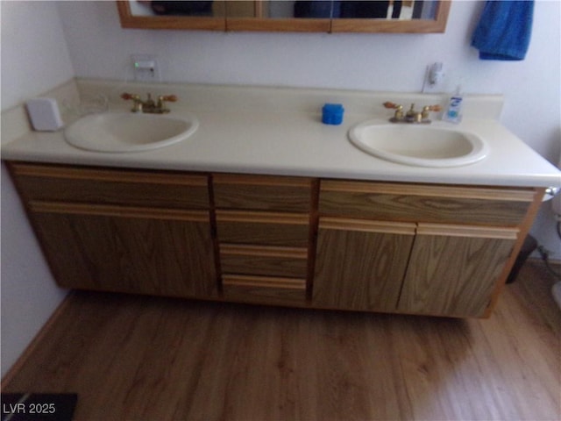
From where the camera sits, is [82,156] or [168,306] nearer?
[82,156]

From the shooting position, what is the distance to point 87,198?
4.33 ft

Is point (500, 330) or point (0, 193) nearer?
point (0, 193)

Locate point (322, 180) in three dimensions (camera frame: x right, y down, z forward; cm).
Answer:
(14, -10, 120)

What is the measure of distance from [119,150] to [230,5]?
2.34 ft

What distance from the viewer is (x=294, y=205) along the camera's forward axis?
1253mm

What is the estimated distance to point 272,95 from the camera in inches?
61.9

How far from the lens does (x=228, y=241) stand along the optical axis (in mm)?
1362

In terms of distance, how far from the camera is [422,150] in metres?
1.48

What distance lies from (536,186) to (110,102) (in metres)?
1.74

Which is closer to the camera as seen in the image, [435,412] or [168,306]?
[435,412]

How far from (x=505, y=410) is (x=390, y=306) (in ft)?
1.71

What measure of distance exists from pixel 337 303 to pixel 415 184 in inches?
23.9

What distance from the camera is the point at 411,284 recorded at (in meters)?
1.38

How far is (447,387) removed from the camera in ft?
4.45

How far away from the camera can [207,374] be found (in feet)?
4.55

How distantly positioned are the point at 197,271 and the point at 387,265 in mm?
760

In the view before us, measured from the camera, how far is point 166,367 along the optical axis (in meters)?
1.41

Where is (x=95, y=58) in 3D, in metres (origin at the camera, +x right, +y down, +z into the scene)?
(-0.83, -0.68, 1.58)

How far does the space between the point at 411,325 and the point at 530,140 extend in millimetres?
1015

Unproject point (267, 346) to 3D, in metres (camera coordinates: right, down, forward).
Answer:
(-0.05, 0.57, 1.50)
